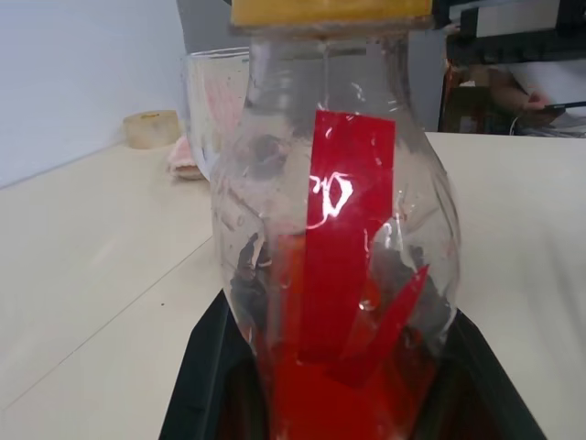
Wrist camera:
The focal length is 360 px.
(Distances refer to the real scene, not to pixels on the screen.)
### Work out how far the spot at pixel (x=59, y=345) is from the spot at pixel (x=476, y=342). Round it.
Around 29 cm

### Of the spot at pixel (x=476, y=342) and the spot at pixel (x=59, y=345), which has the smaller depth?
The spot at pixel (x=476, y=342)

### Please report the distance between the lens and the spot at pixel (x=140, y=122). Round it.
Around 68 cm

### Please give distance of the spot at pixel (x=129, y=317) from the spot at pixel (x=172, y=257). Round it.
Around 8 cm

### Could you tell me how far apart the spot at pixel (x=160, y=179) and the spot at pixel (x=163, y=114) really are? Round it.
Around 26 cm

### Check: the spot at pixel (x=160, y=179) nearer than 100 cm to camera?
Yes

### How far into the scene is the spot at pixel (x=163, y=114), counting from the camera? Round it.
Around 71 cm

